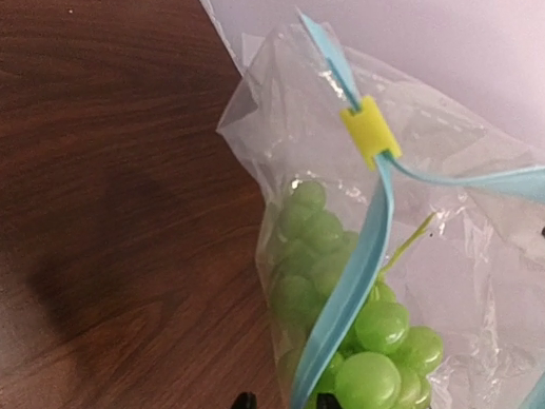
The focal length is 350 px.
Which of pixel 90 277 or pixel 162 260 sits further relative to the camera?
pixel 162 260

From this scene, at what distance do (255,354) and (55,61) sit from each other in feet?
0.915

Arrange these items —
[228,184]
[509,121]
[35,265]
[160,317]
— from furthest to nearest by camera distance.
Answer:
[509,121]
[228,184]
[160,317]
[35,265]

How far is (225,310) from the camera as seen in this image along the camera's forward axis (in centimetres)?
26.4

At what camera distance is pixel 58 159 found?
0.200m

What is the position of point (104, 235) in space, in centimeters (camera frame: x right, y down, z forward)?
(-10.7, 1.9, 20.8)

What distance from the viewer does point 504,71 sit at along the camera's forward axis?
13.68 inches

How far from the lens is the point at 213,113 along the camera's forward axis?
35.4cm

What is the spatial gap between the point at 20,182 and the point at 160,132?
132mm

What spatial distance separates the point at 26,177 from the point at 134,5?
238 mm

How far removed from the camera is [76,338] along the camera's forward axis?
0.547 ft

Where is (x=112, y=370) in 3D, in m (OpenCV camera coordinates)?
(-0.094, 0.094, 0.175)

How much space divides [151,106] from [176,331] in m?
0.185

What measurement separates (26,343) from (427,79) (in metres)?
0.462

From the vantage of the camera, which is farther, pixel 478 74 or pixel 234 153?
pixel 478 74

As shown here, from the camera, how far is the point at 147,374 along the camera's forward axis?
0.625ft

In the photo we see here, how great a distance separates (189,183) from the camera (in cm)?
28.9

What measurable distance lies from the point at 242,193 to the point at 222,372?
0.170 metres

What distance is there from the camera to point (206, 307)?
9.88 inches

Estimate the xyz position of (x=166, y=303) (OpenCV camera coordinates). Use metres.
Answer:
(-0.072, 0.066, 0.226)

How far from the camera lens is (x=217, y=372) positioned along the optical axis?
0.232 meters

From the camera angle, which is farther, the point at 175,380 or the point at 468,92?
the point at 468,92

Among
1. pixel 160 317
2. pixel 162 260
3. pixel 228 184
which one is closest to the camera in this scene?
pixel 160 317
